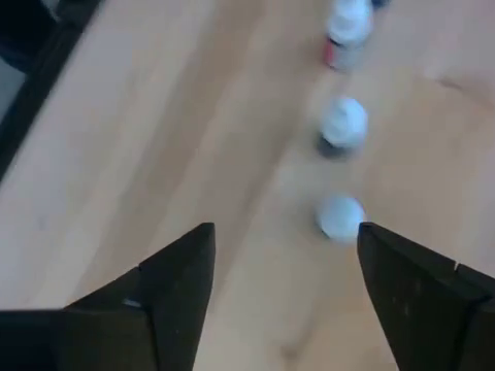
On the wrist cam picture, the small bottle at (x=352, y=19) is away from where the fingers aim, vertically, by 7.2 centimetres up.
The fingertips would come level with the small bottle at (x=352, y=19) after a forward move of 6.0 centimetres.
With the gripper as reference, the small bottle at (x=352, y=19) sits to the right.
